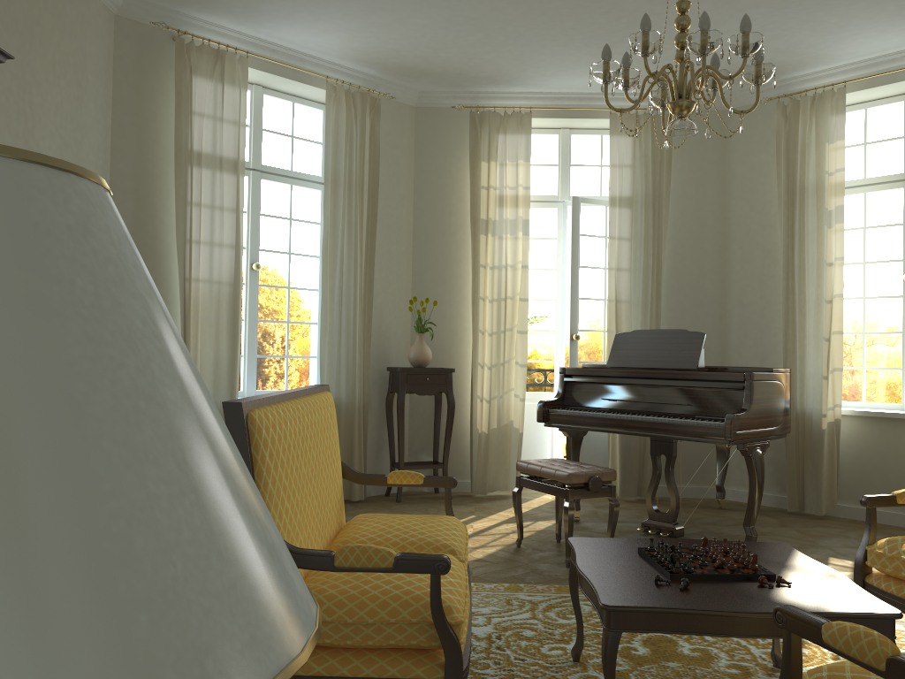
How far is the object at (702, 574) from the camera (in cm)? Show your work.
Opposite edges: (637, 554), (775, 578)
True size ≈ 49.7 cm
Apparent size = √((775 − 637)² + (578 − 554)²) = 140 px
Focal length ≈ 780 px
Distance from the camera = focal length × true size ÷ apparent size = 780 × 49.7 ÷ 140 = 276.9 cm
